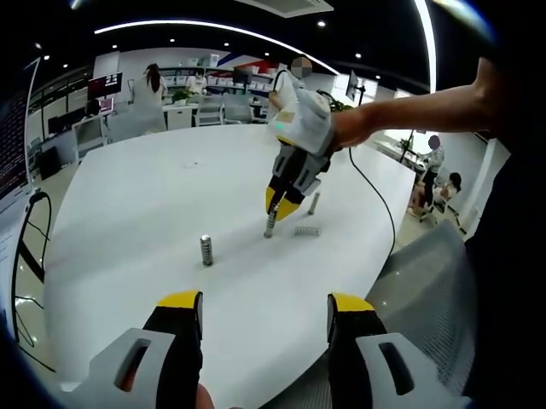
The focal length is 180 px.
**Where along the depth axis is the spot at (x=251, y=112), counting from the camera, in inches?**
Around 89.0 inches.

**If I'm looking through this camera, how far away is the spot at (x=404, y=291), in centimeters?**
About 25.4 centimeters from the camera.

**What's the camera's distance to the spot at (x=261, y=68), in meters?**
I'd say 4.725 meters.

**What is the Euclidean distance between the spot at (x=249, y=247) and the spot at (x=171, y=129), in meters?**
Straight line: 2.890 meters.

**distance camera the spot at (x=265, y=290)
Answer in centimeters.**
The spot at (x=265, y=290) sits about 24.7 centimeters away.

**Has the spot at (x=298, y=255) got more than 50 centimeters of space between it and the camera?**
No

